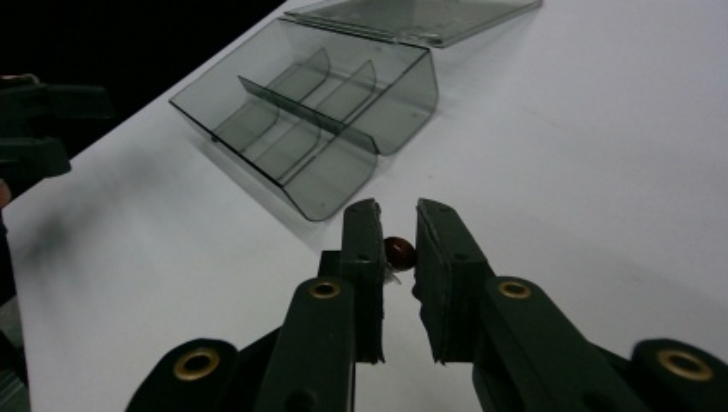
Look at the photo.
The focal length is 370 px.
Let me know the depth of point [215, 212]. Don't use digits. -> twenty-seven centimetres
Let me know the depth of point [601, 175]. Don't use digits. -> eighteen centimetres
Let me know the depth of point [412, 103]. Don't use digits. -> twenty-three centimetres
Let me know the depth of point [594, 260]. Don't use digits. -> sixteen centimetres
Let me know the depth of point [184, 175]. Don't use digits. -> thirty-one centimetres
